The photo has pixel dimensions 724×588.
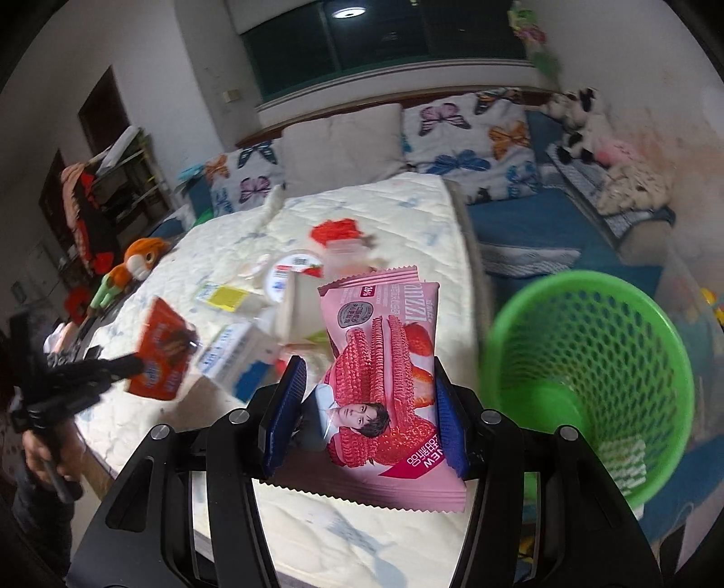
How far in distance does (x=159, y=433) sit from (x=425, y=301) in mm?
121

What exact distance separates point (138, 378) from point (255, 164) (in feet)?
4.130

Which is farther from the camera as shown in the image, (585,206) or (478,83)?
(478,83)

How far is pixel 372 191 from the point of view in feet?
1.842

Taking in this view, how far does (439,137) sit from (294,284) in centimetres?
102.7

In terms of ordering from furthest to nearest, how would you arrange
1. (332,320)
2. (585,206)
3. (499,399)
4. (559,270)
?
(585,206)
(559,270)
(499,399)
(332,320)

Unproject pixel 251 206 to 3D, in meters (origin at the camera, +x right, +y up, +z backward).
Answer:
(-0.571, 0.432, -1.287)

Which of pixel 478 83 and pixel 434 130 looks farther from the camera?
pixel 478 83

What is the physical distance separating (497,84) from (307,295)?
1.985m

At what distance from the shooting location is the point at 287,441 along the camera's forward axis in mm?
81

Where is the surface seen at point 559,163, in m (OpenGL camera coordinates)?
(0.850, 0.557, -0.894)

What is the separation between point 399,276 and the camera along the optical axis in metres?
0.147

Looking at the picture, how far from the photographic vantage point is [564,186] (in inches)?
37.50

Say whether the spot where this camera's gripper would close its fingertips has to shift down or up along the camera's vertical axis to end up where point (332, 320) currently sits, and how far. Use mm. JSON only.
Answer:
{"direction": "up", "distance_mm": 23}

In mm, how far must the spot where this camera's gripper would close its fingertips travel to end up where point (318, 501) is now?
142

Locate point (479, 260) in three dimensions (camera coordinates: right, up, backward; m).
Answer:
(0.155, 0.043, -0.353)

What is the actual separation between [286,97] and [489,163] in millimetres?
1589

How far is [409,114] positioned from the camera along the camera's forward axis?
0.978 meters

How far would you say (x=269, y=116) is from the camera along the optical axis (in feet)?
5.778

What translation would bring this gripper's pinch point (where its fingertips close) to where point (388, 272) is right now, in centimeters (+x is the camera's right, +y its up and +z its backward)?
(1.2, 4.7, -2.0)

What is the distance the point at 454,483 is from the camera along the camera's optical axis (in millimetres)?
78

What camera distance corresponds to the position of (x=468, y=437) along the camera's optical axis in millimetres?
70

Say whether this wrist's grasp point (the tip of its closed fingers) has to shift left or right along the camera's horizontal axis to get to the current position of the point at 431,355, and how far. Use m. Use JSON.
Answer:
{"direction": "right", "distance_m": 0.026}

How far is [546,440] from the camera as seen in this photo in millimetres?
63

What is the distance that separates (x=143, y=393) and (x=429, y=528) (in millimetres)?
296

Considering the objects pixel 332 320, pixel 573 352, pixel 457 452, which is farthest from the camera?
pixel 573 352

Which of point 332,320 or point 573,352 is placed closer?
point 332,320
